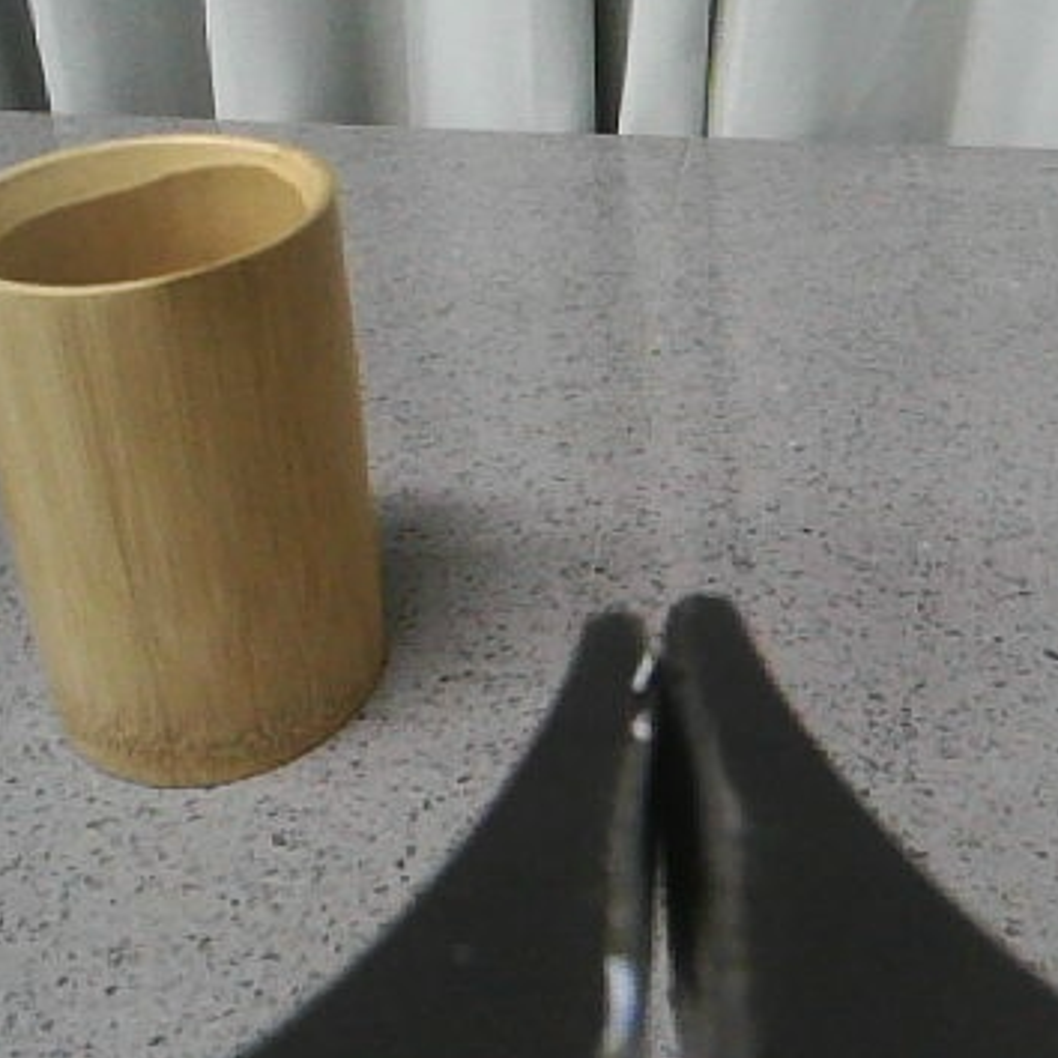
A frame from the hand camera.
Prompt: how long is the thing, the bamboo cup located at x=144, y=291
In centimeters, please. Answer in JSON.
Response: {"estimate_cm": 14.8}

